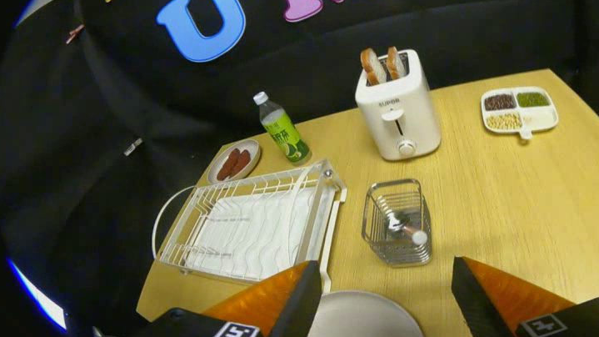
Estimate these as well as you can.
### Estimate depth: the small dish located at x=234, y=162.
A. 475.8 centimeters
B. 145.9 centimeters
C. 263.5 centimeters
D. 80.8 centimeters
D

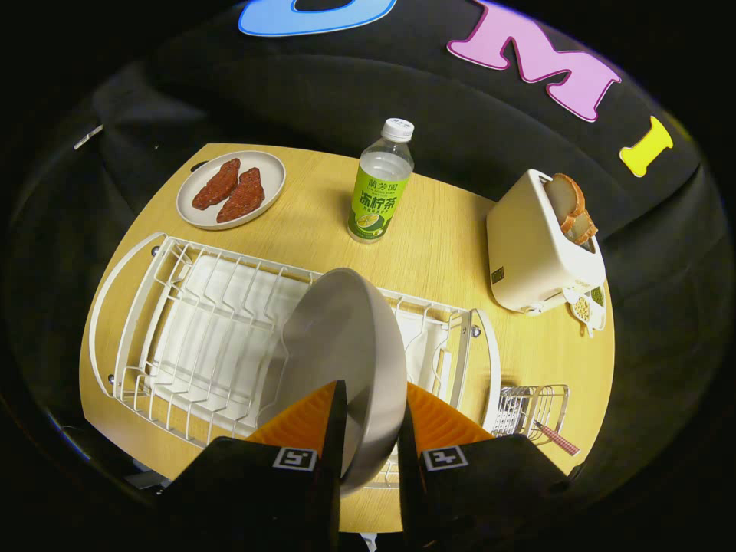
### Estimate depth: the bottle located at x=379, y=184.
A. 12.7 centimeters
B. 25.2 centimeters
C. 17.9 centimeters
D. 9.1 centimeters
B

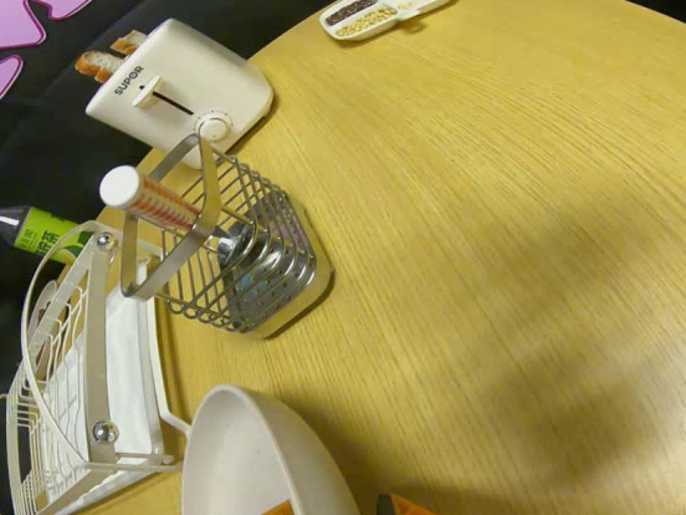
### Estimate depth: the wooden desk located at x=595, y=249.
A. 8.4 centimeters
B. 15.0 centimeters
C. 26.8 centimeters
B

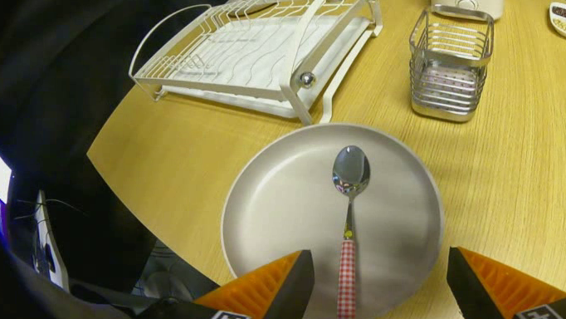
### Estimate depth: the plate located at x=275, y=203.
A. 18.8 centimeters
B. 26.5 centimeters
B

